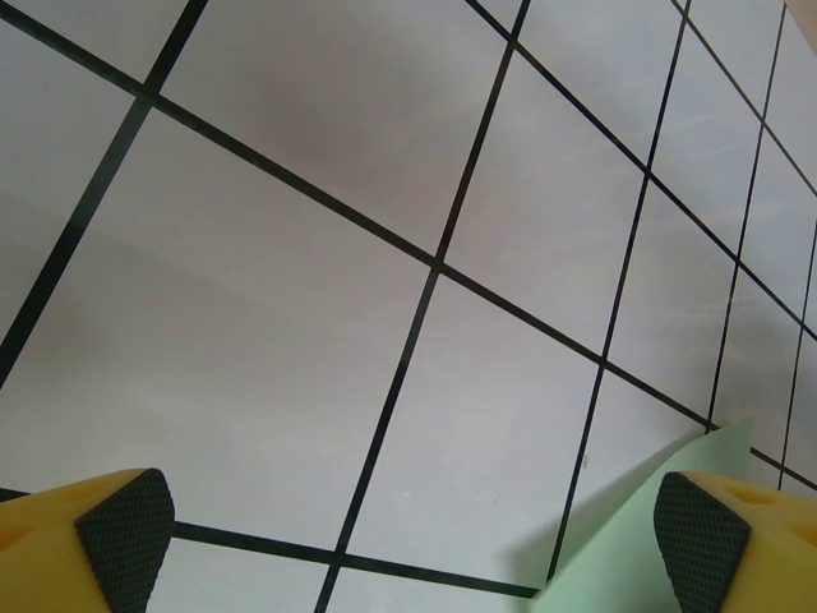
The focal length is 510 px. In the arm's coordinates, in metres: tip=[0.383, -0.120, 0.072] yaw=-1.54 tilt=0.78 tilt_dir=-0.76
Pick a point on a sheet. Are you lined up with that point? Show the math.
Sheet: at (626, 562)
Going straight down, the gripper lands at: (286, 438)
Gap right in the picture: about 0.163 m
Gap up in the picture: about -0.075 m
Picture right, in the arm's axes = (cos(yaw), sin(yaw)) = (cos(-1.54), sin(-1.54)) = (0.031, -1.000)
Picture up, in the arm's axes = (-sin(yaw), cos(yaw)) = (1.000, 0.031)
Move = gap right * picture right + gap up * picture up = 0.163 * (0.031, -1.000) + (-0.075) * (1.000, 0.031) = (-0.070, -0.165) m
New position = tip + move = (0.383, -0.120) + (-0.070, -0.165) = (0.313, -0.285) m
Distance to move = sqrt((-0.070)^2 + (-0.165)^2) = 0.179 m
Lined up (within 0.02 m)? 0.179 >= 0.02, so no
